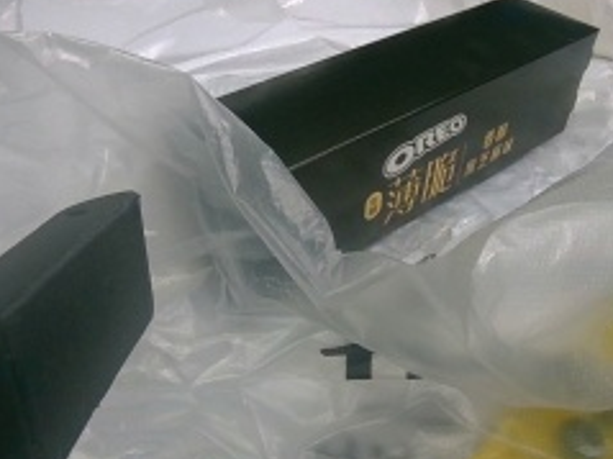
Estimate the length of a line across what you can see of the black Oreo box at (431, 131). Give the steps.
True size ≈ 6.7 cm
Edges: (397, 35), (454, 195)
Size in pixels = √((454 − 397)² + (195 − 35)²) = 170 px
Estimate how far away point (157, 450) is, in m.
0.144
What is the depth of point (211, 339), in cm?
14.2
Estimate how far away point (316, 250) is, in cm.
10.3
